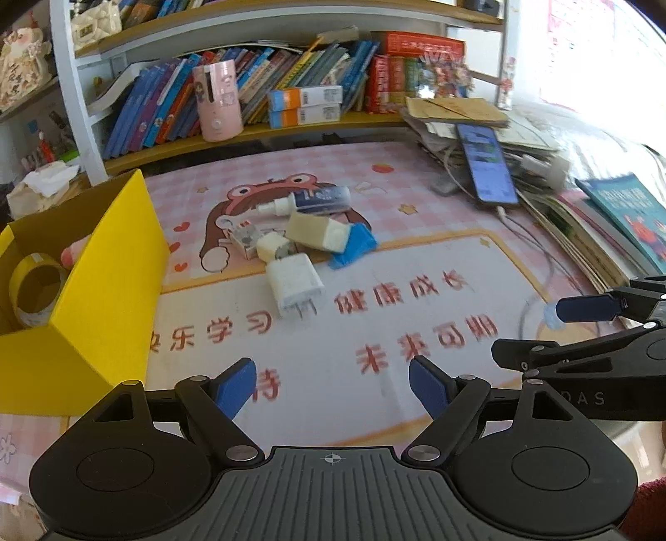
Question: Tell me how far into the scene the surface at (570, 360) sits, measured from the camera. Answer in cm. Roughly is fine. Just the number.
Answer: 11

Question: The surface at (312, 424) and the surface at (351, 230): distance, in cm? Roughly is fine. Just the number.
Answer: 21

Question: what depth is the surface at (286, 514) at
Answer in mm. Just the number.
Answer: 43

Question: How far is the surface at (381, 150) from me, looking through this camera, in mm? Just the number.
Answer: 564

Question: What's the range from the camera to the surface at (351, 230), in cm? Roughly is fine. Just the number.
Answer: 34

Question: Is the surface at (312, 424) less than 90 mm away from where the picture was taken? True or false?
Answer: False

